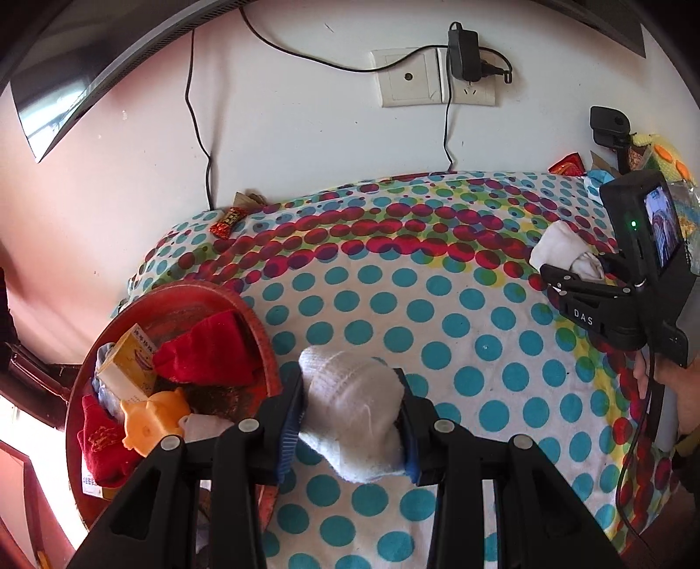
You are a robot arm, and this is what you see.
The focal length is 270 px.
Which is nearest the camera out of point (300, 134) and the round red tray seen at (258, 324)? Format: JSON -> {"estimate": "round red tray seen at (258, 324)"}
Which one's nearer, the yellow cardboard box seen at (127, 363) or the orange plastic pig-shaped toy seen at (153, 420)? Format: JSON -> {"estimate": "orange plastic pig-shaped toy"}
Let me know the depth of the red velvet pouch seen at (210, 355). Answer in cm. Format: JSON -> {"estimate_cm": 18.7}
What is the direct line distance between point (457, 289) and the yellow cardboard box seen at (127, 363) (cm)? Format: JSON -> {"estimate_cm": 30.5}
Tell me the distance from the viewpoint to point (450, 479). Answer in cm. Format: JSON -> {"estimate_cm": 5.3}
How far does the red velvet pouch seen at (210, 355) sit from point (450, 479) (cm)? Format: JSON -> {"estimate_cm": 18.7}
